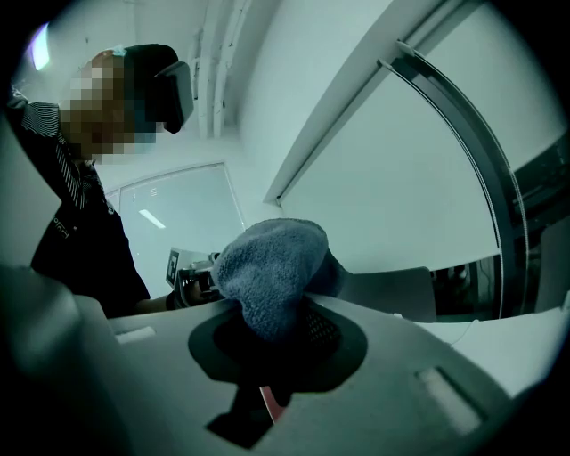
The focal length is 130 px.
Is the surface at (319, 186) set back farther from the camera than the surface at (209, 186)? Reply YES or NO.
NO
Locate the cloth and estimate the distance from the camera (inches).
(267, 267), 3.3 inches
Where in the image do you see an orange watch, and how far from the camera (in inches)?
orange watch not found
